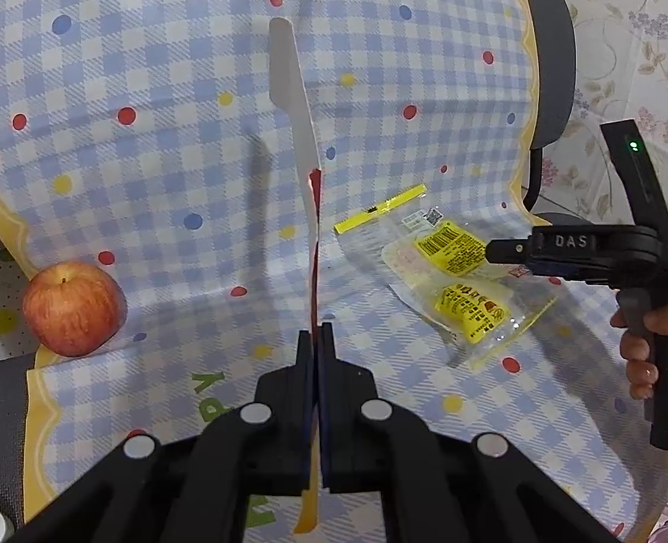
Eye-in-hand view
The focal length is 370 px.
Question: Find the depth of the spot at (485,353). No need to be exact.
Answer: Estimated at 25 centimetres.

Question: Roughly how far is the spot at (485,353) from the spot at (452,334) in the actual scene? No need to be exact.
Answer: About 3 centimetres.

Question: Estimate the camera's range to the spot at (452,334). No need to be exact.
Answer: 27 centimetres from the camera.

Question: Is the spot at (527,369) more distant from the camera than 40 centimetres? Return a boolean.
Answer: False

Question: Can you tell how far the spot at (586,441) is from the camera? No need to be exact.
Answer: Roughly 19 centimetres.

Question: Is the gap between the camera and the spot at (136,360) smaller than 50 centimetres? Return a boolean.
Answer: True

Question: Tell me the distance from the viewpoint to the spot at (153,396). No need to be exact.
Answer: It's about 22 centimetres away.

